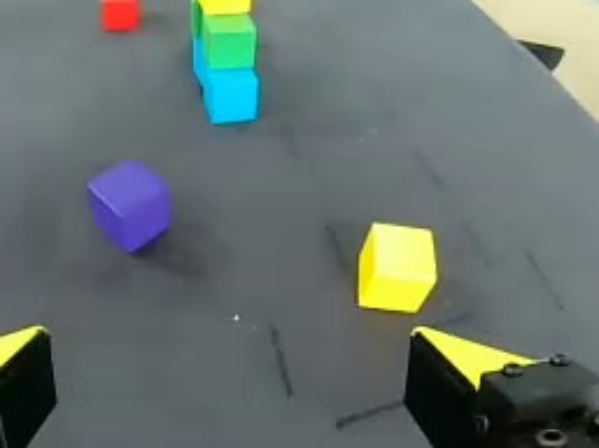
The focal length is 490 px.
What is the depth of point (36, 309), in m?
0.212
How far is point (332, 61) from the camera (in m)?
0.390
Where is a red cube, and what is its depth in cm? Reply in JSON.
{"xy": [122, 3], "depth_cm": 40.1}
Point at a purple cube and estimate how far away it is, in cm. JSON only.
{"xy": [127, 197], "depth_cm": 22.9}
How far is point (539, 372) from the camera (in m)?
0.068
